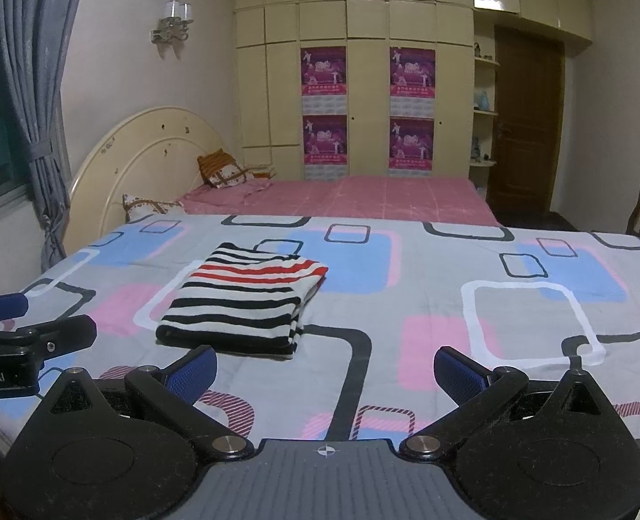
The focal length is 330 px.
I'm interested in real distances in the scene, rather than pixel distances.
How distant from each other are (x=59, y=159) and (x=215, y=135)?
1337 mm

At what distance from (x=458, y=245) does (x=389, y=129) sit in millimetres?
2109

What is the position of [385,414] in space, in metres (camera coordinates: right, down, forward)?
(0.065, 0.153, 0.303)

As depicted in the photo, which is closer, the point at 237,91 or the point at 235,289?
the point at 235,289

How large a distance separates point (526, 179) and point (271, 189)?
2546mm

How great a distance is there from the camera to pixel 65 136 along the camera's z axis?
104.3cm

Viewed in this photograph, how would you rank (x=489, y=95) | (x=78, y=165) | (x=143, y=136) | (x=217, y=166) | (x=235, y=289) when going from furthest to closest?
(x=489, y=95), (x=217, y=166), (x=143, y=136), (x=78, y=165), (x=235, y=289)

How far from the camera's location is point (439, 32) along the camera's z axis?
6.798 ft

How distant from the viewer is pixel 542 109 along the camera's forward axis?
2.520 meters

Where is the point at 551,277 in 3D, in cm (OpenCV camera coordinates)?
(45.8, 3.0, 54.4)

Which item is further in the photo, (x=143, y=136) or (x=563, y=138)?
(x=563, y=138)

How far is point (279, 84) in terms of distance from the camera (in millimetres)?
2470

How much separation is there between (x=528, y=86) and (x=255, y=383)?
3.490m

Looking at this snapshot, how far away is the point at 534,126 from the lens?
2613 millimetres

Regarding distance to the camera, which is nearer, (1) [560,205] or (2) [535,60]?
(2) [535,60]

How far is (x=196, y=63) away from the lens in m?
1.892

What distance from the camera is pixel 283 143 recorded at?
2700 mm

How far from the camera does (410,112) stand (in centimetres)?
243.7

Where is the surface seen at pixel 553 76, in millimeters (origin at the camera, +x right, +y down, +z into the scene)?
(2312, -1874, 2344)

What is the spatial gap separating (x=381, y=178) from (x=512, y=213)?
1.775m

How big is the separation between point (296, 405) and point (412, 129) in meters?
2.610

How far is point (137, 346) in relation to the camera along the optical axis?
0.429m

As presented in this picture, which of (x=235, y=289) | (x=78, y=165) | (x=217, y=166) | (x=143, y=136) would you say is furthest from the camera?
(x=217, y=166)
